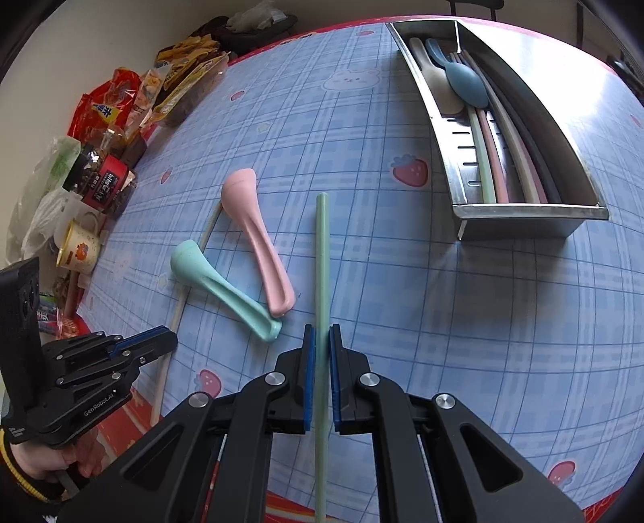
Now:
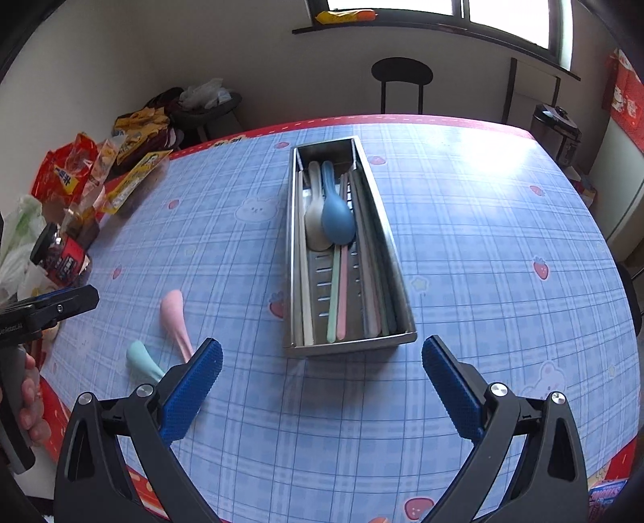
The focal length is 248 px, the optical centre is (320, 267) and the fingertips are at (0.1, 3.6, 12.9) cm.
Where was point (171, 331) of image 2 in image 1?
[238, 218]
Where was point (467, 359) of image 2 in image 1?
[625, 268]
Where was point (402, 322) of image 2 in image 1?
[581, 194]
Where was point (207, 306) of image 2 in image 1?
[292, 180]
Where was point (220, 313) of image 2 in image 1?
[315, 186]
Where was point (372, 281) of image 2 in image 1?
[523, 149]
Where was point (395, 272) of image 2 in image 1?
[555, 133]
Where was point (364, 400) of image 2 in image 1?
[537, 312]
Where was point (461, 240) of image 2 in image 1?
[594, 138]
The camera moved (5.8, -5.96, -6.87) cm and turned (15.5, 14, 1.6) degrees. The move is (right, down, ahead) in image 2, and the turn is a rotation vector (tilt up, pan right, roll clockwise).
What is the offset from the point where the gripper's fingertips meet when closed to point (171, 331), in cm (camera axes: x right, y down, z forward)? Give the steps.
In image 1: (238, 218)
Lens distortion: too large to triangulate
Estimated depth ≈ 22.9 cm
Right of the camera ≈ -16.2 cm
Down from the camera ≈ 7.0 cm
Offset = (right, down, depth) - fingertips = (-16.2, 7.0, 22.9) - (0.1, 3.6, 12.9) = (-16.3, 3.4, 10.0) cm
Between the fingers? no
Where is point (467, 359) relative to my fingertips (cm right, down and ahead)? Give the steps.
In image 1: (625, 268)
Lens distortion: too large to triangulate
Estimated depth ≈ 17.8 cm
Right of the camera ≈ 12.9 cm
Down from the camera ≈ 8.0 cm
Offset = (right, down, depth) - fingertips = (12.9, 8.0, 17.8) - (0.1, 3.6, 12.9) = (12.8, 4.4, 4.9) cm
Between the fingers? no
